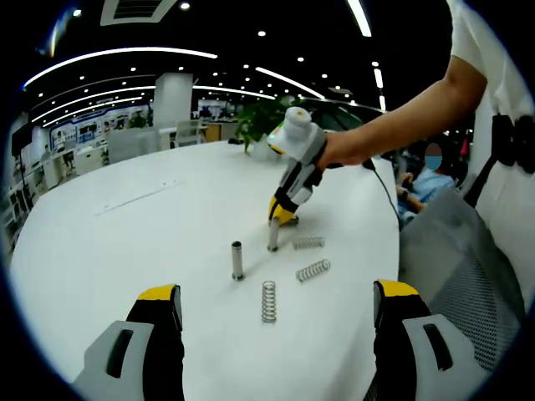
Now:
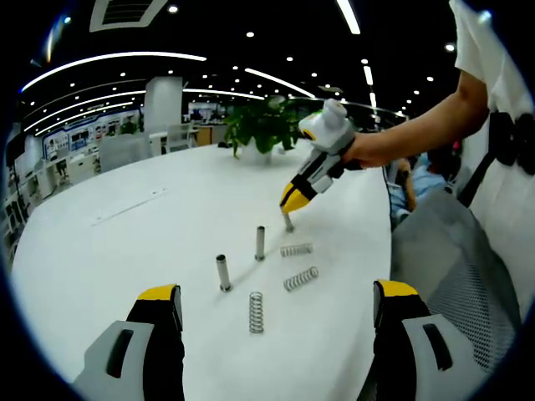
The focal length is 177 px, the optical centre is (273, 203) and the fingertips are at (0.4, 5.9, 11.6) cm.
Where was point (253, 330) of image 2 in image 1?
[265, 320]
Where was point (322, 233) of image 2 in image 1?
[332, 229]
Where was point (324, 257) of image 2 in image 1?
[334, 252]
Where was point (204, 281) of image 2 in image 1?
[215, 270]
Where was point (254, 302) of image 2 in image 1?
[267, 292]
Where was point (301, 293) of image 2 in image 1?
[312, 285]
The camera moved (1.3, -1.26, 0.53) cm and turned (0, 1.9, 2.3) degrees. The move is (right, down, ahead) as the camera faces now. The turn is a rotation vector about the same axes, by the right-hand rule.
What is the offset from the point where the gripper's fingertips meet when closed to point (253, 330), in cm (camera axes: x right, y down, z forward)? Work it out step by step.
Match in image 1: (265, 320)
Lens distortion: too large to triangulate
Depth ~ 16.4 cm
Right of the camera ~ -2.3 cm
Down from the camera ~ 14.5 cm
From the fingertips = (right, down, depth) - fingertips = (-2.3, 14.5, 16.4) - (0.4, 5.9, 11.6) = (-2.7, 8.6, 4.8) cm
Is that point where the fingertips would close? no
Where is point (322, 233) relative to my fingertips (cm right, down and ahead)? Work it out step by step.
Match in image 1: (332, 229)
Lens distortion: small
Without the rotation = (332, 229) rotated by (0, -1.9, -2.3) degrees = (327, 226)
Shift in y = 226 - 233 = -7 px, too small to triangulate
Depth ~ 34.8 cm
Right of the camera ~ 9.8 cm
Down from the camera ~ 6.1 cm
From the fingertips = (right, down, depth) - fingertips = (9.8, 6.1, 34.8) - (0.4, 5.9, 11.6) = (9.4, 0.2, 23.2) cm
Is that point where the fingertips would close? no
